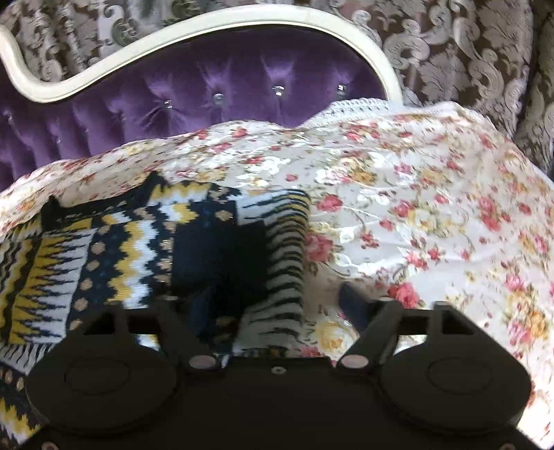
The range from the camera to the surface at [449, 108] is 14.6 in.
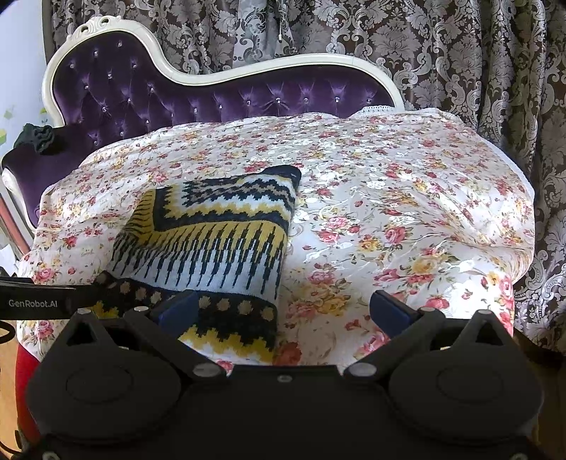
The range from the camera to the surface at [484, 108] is 22.8 in.
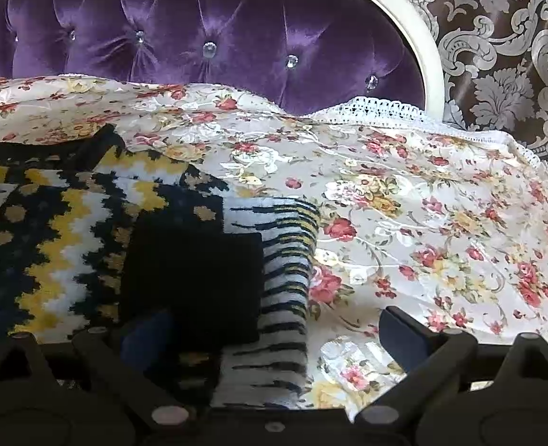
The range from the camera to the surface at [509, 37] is 13.6 in.
